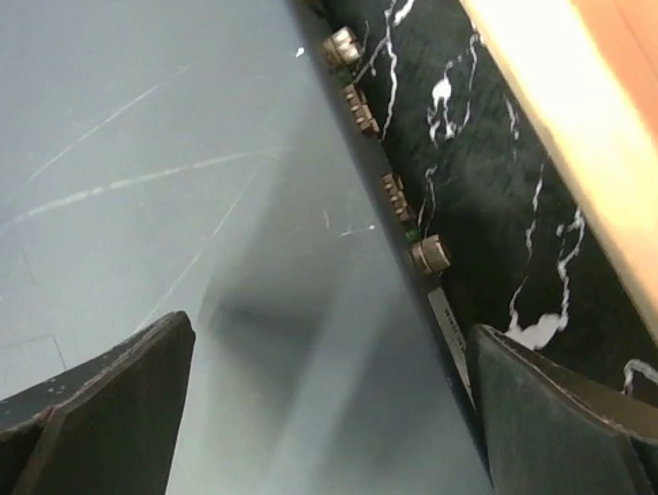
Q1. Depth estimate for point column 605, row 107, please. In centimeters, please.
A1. ~10.9 cm.

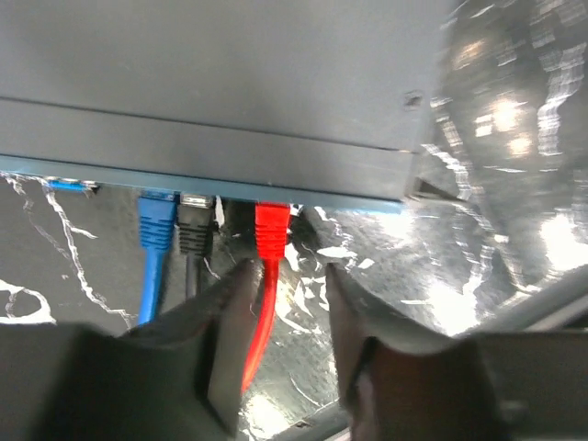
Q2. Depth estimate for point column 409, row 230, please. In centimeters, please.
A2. ~16.4 cm.

